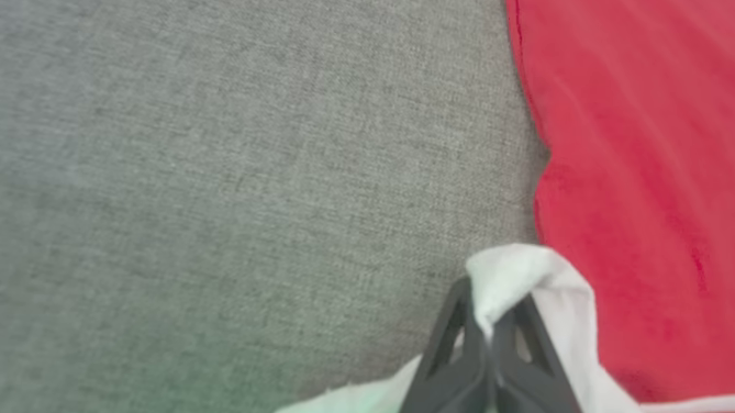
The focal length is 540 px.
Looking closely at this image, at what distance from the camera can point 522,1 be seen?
19.0cm

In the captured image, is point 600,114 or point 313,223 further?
point 600,114

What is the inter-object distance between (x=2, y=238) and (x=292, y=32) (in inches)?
3.47

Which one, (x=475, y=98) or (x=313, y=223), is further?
(x=475, y=98)

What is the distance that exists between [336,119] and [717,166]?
12.5 cm

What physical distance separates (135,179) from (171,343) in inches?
1.59

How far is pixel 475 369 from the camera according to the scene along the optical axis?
7.5cm

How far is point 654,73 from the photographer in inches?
7.10

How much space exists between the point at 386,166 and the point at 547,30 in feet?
0.28

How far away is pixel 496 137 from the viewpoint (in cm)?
15.9

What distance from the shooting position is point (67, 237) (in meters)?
0.13

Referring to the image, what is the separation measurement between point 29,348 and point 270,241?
0.05m

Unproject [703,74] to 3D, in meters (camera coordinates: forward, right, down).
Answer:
(0.186, 0.127, -0.052)

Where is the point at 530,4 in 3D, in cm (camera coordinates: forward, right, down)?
(19.0, 5.7, -7.3)

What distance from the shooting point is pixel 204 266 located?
13.1 cm

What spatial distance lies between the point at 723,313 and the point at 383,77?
120 millimetres

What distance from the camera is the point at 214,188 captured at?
0.14 m

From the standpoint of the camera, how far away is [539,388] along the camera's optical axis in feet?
0.23

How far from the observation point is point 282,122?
0.15 metres

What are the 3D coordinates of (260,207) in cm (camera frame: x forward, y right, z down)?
(13.9, -2.5, 0.0)
